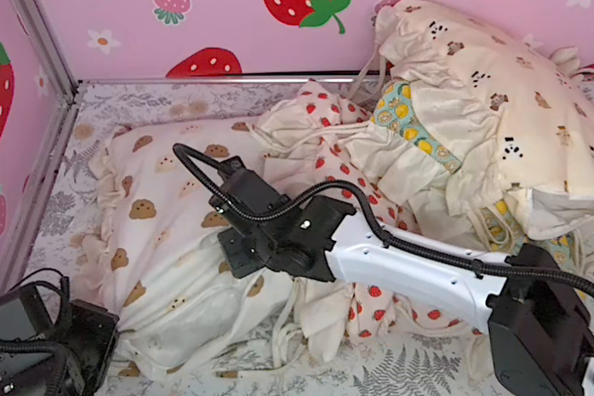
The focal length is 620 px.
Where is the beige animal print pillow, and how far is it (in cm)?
(530, 132), 87.2 cm
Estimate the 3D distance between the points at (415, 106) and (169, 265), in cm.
41.3
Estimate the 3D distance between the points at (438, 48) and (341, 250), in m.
0.49
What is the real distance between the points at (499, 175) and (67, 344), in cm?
57.6
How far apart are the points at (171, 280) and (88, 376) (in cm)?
18.0
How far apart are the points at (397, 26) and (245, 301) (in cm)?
53.4
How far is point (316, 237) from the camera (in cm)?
64.2
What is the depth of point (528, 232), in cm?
86.4
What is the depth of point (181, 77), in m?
1.26
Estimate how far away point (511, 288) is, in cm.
56.5
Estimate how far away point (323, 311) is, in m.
0.81
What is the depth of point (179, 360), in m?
0.87
